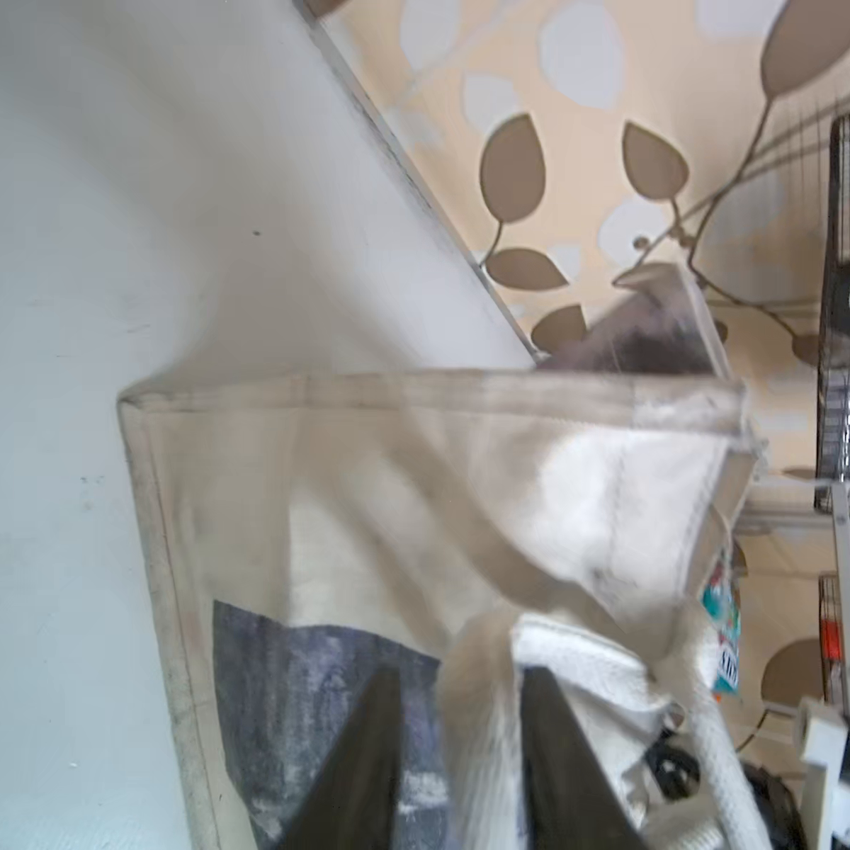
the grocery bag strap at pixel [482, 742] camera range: 8 cm
